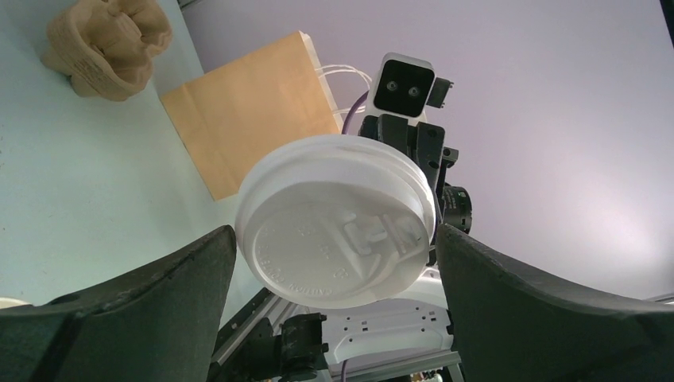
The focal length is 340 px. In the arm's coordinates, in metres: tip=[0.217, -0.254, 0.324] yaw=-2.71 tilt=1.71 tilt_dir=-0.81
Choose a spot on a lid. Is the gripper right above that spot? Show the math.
Lid: at (335, 214)
Spot straight below the gripper: (335, 232)
Offset right in the picture: about -0.015 m
Offset up in the picture: about -0.012 m (measured parallel to the ground, though from here the point appears above the landing spot)
Picture right, in the arm's axes = (cos(yaw), sin(yaw)) = (cos(-2.71), sin(-2.71)) = (-0.908, -0.418)
Picture up, in the arm's axes = (-sin(yaw), cos(yaw)) = (0.418, -0.908)
Move = offset right * picture right + offset up * picture up = -0.015 * (-0.908, -0.418) + (-0.012) * (0.418, -0.908) = (0.009, 0.017) m
New position = tip + move = (0.217, -0.254) + (0.009, 0.017) = (0.226, -0.237) m
Distance to move = sqrt(0.009^2 + 0.017^2) = 0.019 m
Lined up (within 0.02 m)? 0.019 < 0.02, so yes
